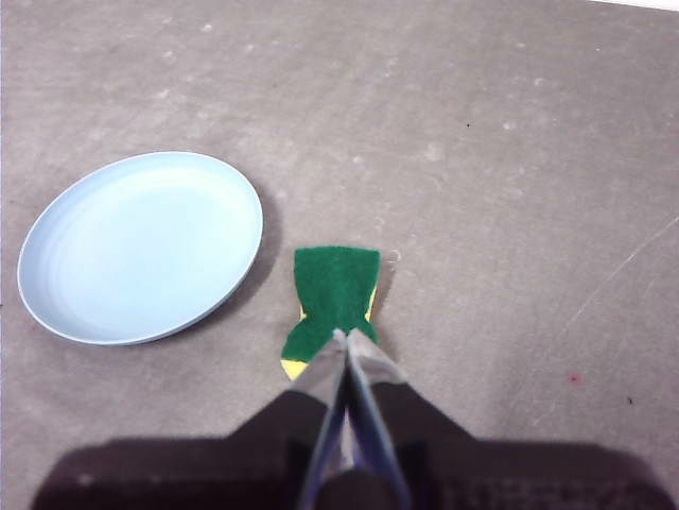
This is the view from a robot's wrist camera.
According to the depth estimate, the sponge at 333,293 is thirty-five centimetres from the camera.
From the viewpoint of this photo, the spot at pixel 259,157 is forty-eight centimetres away.
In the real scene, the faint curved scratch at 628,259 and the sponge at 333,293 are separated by twenty-four centimetres, point to point.
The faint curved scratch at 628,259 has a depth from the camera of thirty-nine centimetres.
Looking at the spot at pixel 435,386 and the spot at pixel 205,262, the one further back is the spot at pixel 205,262.
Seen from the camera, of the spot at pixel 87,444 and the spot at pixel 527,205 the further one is the spot at pixel 527,205.
